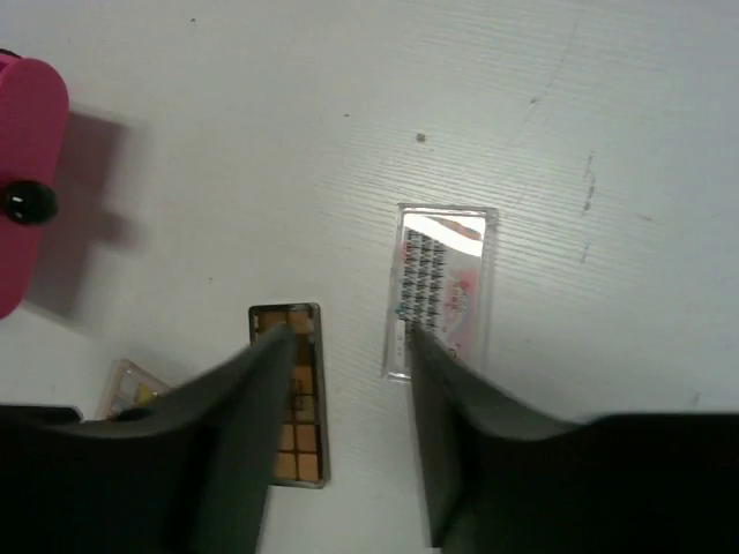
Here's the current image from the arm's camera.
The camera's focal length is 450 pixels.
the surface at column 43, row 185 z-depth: 29.3 cm
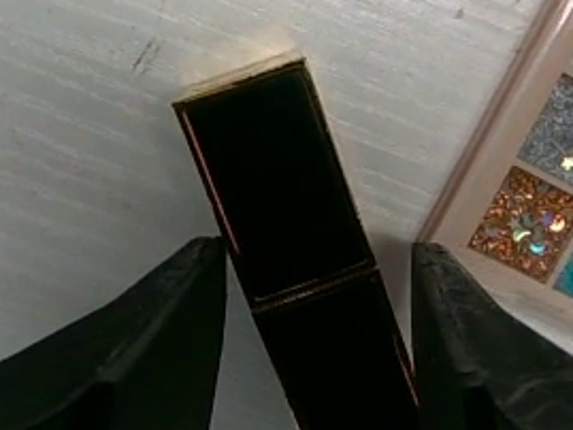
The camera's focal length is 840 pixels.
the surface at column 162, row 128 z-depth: 15.3 cm
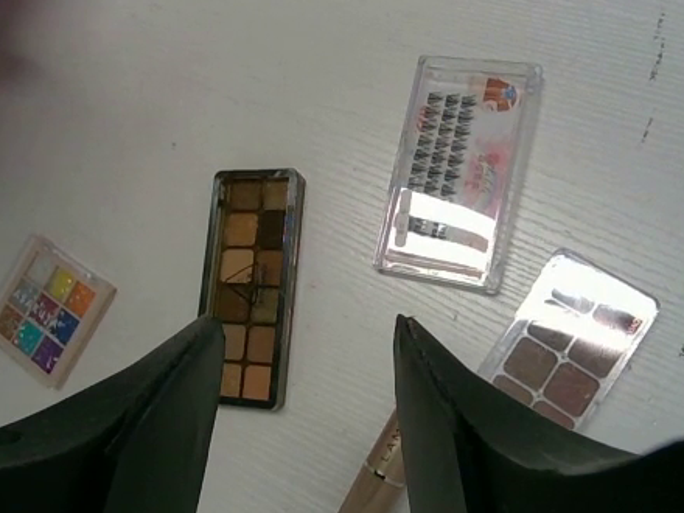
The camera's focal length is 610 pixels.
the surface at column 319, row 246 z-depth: 33.2 cm
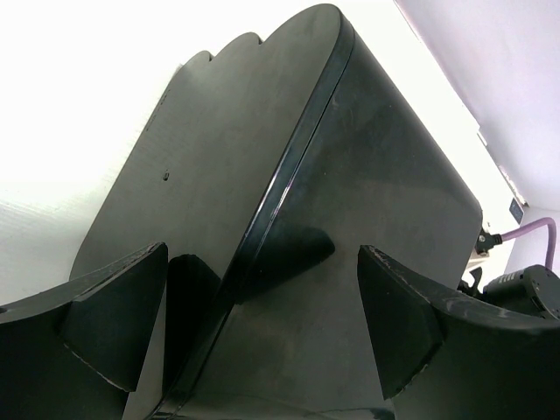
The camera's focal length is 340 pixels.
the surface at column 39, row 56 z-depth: 22.1 cm
